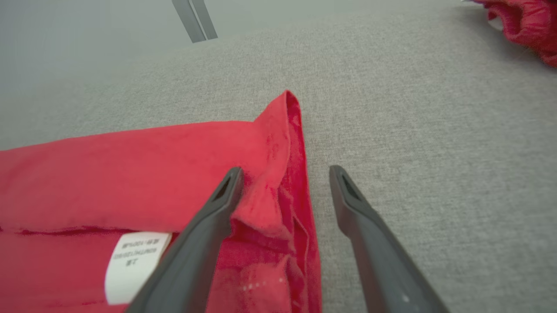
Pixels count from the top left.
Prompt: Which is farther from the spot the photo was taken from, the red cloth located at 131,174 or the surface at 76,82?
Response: surface at 76,82

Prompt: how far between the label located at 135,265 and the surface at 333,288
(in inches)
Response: 3

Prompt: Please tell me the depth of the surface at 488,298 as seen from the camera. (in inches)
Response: 3

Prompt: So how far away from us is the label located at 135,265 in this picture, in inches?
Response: 3

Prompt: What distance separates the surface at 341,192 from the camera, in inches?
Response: 3

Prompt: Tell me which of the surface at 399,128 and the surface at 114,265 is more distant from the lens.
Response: surface at 399,128

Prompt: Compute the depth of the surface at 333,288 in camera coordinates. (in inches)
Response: 3

